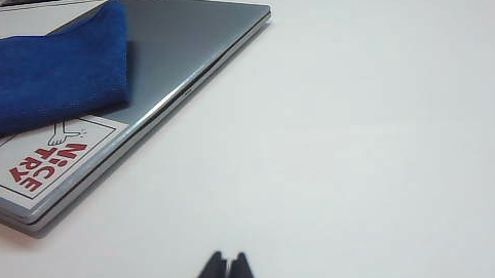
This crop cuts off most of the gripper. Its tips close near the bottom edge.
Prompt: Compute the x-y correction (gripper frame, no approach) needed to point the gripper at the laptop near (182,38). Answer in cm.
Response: You'd move 9.2cm left and 12.2cm down.

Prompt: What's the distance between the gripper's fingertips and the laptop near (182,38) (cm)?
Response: Distance is 40.0cm.

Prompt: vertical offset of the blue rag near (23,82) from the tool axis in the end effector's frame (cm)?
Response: Move the gripper 12.2cm down.

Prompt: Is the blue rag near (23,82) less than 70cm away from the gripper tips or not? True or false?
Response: True.

